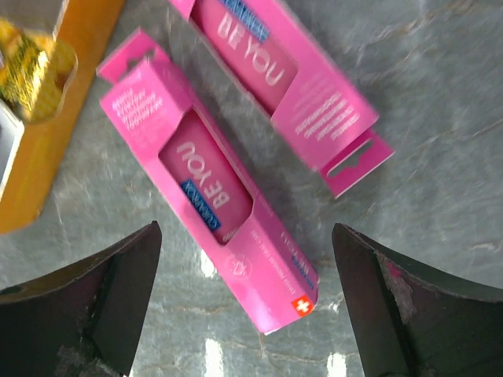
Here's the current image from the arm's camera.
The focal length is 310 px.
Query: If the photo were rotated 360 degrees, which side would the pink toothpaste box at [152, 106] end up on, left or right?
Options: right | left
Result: left
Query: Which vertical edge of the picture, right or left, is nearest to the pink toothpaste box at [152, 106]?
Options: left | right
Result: left
